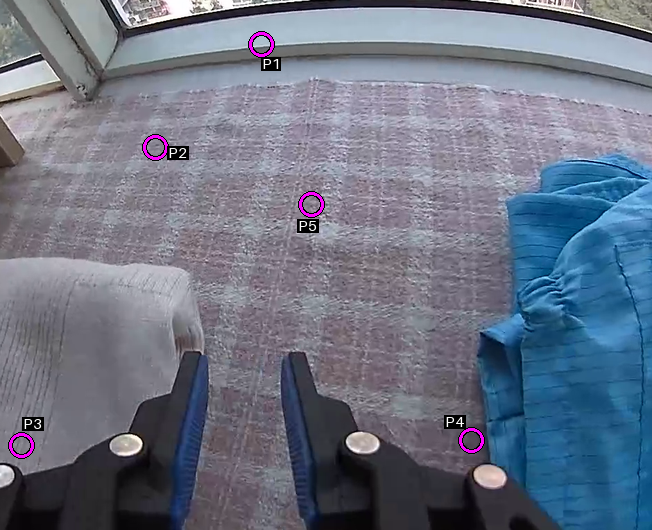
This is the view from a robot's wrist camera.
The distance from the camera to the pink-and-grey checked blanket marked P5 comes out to 8.6 in.
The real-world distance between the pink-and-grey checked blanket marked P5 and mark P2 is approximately 4.7 in.
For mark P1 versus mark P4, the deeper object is mark P1.
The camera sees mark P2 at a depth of 10.2 in.
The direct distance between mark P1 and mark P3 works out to 11.0 in.
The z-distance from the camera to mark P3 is 5.0 in.
